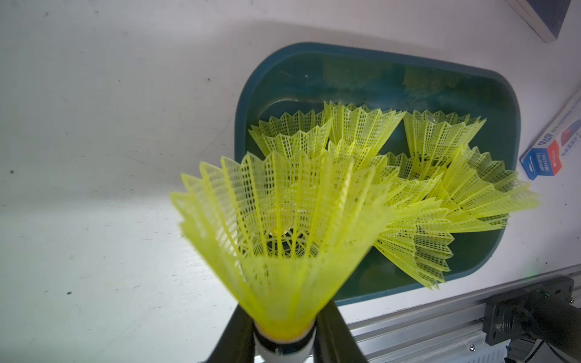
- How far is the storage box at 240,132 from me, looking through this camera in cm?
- 12 centimetres
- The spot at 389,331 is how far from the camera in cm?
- 26 centimetres
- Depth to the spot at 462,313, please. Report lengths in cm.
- 29 centimetres
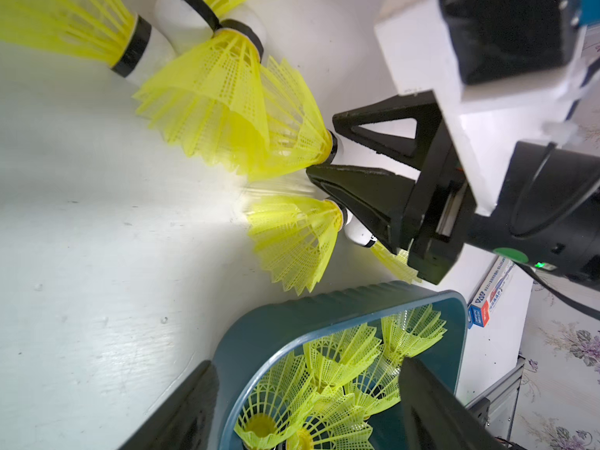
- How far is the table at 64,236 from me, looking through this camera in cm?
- 13 centimetres
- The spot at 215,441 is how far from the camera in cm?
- 13 centimetres
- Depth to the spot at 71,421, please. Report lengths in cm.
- 15 centimetres
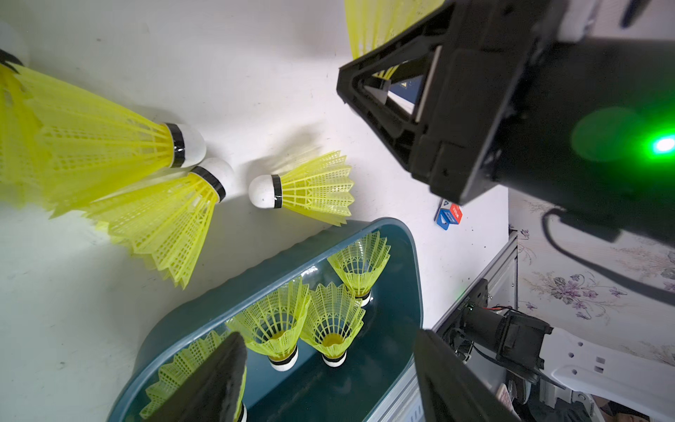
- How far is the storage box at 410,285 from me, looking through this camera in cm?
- 25 centimetres
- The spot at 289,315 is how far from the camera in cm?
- 21 centimetres
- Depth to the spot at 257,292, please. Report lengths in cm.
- 14 centimetres
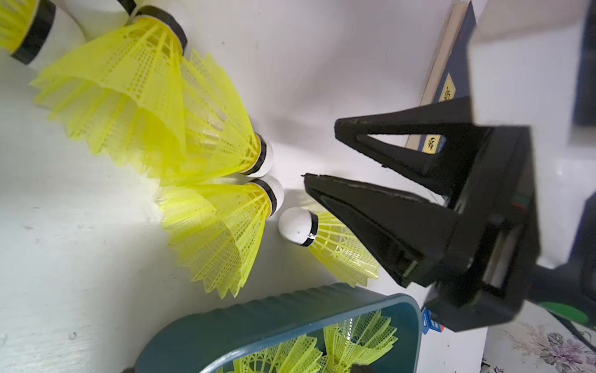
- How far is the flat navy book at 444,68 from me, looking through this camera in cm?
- 36 centimetres
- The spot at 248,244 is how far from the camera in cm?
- 15 centimetres
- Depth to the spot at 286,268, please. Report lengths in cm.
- 24 centimetres
